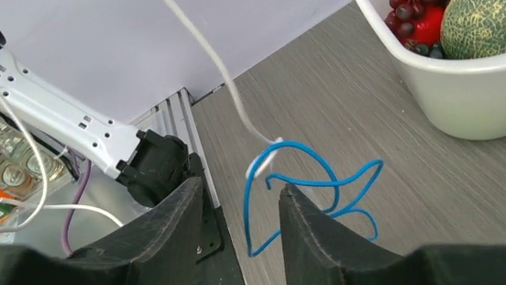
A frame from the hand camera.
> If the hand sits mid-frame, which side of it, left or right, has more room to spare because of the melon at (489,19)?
left
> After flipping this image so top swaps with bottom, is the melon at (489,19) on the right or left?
right
